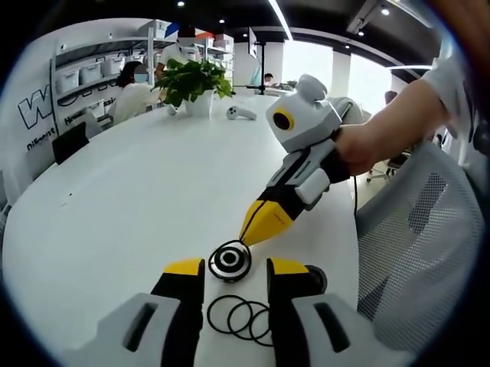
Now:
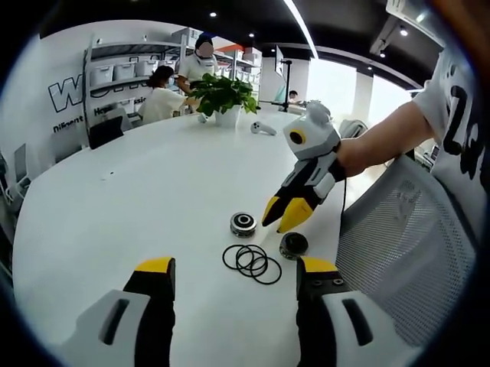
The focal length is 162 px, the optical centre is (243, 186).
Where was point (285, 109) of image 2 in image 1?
[261, 92]
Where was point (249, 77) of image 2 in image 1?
[221, 64]
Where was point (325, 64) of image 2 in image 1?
[299, 45]
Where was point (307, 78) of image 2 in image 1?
[282, 60]
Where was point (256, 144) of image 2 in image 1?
[234, 131]
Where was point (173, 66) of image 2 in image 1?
[141, 61]
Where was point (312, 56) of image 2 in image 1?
[286, 38]
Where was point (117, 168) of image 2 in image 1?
[78, 186]
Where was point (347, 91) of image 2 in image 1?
[324, 70]
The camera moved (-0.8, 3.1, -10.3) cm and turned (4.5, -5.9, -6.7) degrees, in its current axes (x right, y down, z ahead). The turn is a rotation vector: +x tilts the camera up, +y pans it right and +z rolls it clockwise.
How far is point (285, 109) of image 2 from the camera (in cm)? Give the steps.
In image 1: (261, 92)
Lens distortion: too large to triangulate
Estimated depth ≈ 194.5 cm
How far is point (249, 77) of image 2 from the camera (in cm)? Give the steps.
In image 1: (221, 64)
Lens distortion: too large to triangulate
Estimated depth ≈ 343.1 cm
